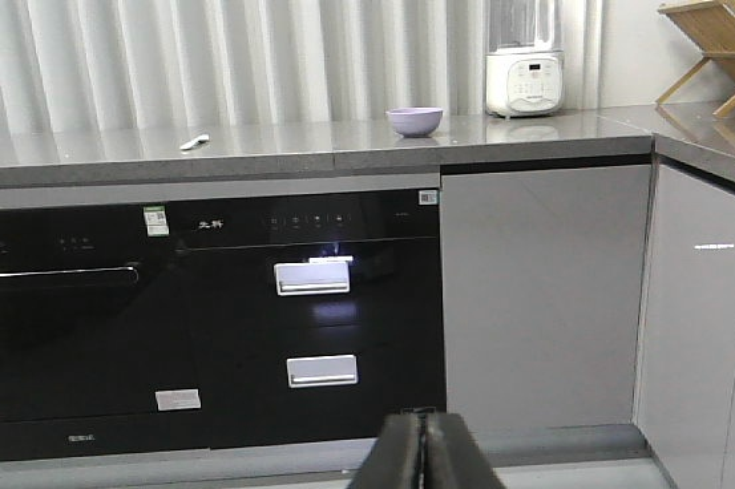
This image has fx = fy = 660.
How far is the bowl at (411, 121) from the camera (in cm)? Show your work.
Real size ~ 11.2 cm
Edge pixels: (391, 123), (440, 120)
Size in pixels = sqrt((440 - 391)**2 + (123 - 120)**2) = 49 px
Depth = focal length * real size / size in pixels = 660 * 11.2 / 49 = 150.9 cm
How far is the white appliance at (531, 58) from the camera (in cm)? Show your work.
Real size ~ 20.4 cm
Edge pixels: (487, 58), (562, 58)
Size in pixels = 562 - 487 = 75 px
Depth = focal length * real size / size in pixels = 660 * 20.4 / 75 = 179.5 cm
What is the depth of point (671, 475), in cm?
145.1
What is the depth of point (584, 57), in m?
1.921
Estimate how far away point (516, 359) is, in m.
1.592
